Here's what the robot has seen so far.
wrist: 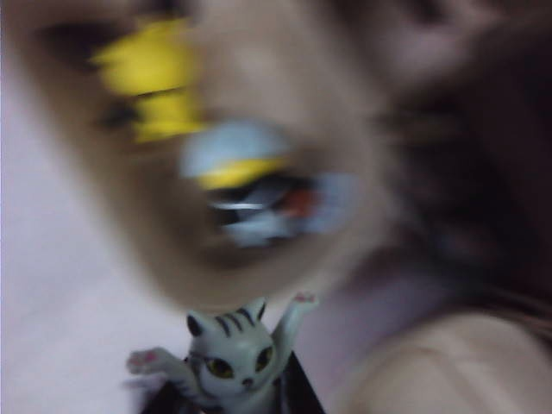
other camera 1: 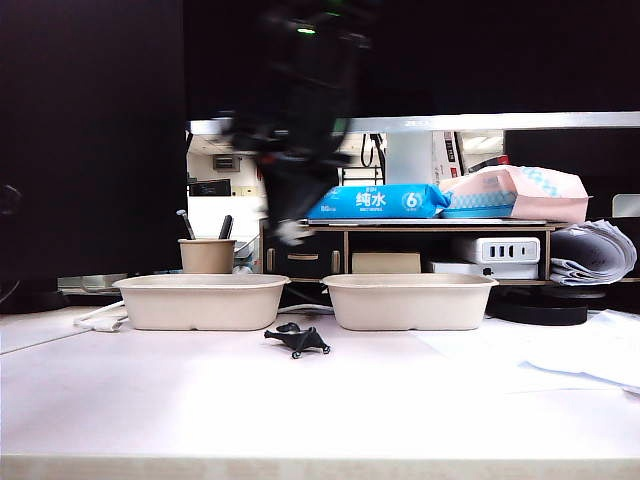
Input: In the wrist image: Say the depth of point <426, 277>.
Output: about 20.7 cm
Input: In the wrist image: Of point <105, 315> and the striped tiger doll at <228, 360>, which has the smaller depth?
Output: the striped tiger doll at <228, 360>
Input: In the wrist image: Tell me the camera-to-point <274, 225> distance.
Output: about 18.4 cm
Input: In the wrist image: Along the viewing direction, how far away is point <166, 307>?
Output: about 20.2 cm
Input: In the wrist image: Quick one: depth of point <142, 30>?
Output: about 18.0 cm
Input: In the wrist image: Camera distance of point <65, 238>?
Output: about 20.0 cm
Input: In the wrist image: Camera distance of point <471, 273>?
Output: about 20.3 cm
